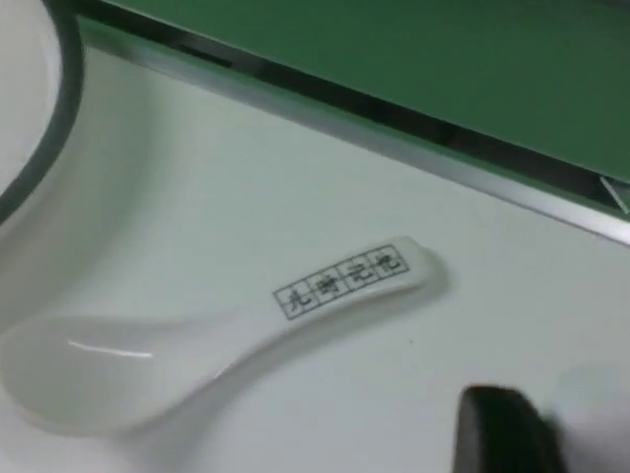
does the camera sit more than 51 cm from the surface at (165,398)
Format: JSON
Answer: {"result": false}
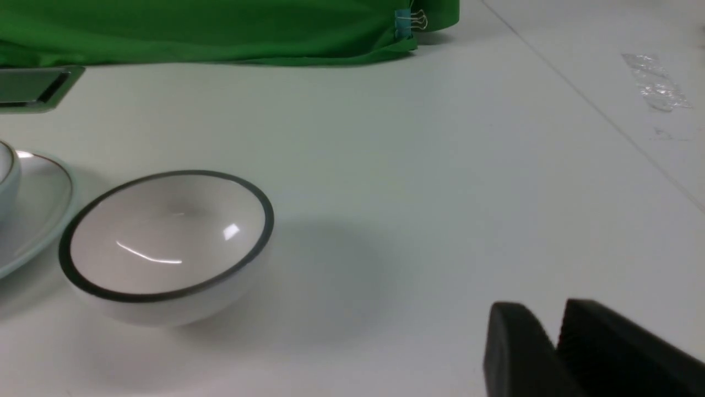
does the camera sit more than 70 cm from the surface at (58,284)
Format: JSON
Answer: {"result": false}
